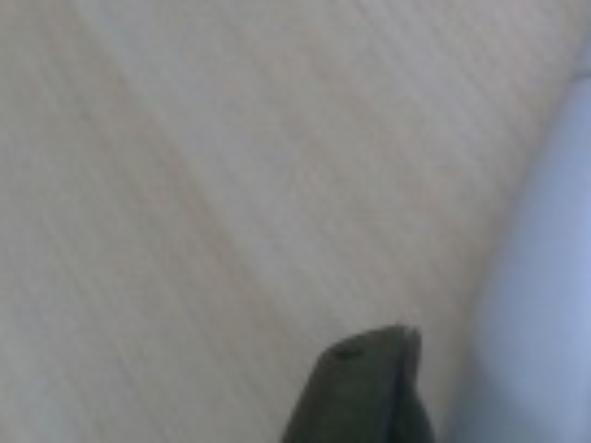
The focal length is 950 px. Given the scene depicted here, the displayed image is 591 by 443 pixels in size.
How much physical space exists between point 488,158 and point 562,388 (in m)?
0.05

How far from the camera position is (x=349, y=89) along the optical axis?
0.13 m

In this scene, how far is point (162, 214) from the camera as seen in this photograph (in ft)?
0.45

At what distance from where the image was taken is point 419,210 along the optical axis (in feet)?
0.42

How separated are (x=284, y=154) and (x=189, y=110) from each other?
0.01 m

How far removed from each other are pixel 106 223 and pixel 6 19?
0.108 feet

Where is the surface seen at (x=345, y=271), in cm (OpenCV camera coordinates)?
(0.7, 0.7, 12.9)

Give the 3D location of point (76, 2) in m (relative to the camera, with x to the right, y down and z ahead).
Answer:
(-0.029, -0.030, 0.145)

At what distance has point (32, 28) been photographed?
14.5 cm

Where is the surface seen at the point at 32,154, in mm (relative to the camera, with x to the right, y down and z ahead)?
(-35, -9, 142)

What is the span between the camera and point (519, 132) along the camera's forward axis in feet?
0.42

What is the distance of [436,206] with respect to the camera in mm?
128

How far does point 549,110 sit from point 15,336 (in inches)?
3.13

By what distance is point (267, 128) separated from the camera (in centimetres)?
13.5

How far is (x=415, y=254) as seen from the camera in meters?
0.13

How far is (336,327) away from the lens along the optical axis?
12.8cm

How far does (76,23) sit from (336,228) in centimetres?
4.7

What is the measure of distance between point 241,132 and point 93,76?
0.02m
